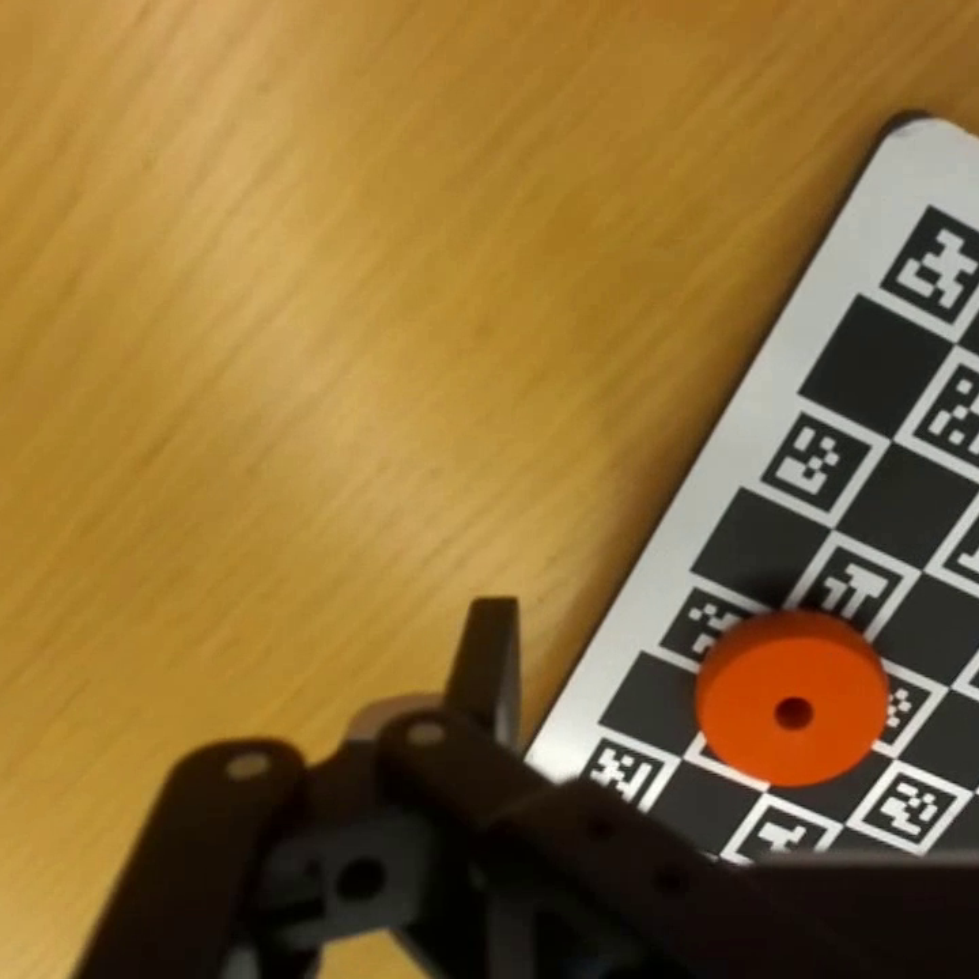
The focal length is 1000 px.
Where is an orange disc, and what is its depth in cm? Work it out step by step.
Location: (794, 681)
Edges: (695, 698), (888, 698)
Size in pixels = 888 - 695 = 193 px
Real size ≈ 3.7 cm
Depth = focal length · real size / size in pixels = 1000 · 3.7 / 193 = 19.2 cm
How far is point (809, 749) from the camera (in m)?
0.195
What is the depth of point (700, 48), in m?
0.159
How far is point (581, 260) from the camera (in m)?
0.176
